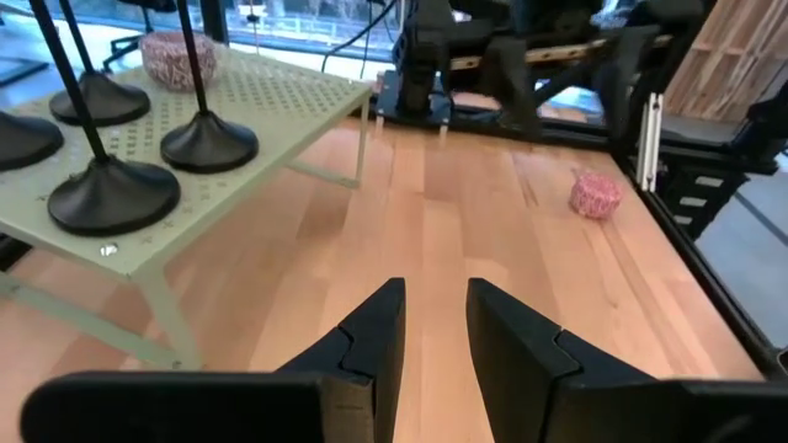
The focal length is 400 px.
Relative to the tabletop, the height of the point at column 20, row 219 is 13.8 cm.
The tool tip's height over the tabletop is 22.8 cm.
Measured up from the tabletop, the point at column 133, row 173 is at 15.9 cm.
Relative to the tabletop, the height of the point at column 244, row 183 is 13.9 cm.
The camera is 31.1 cm above the tabletop.
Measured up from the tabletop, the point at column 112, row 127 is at 13.8 cm.
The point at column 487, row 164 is 0.0 cm above the tabletop.
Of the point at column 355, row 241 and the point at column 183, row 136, the point at column 355, row 241 is lower.
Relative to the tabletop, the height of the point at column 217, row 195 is 13.8 cm.
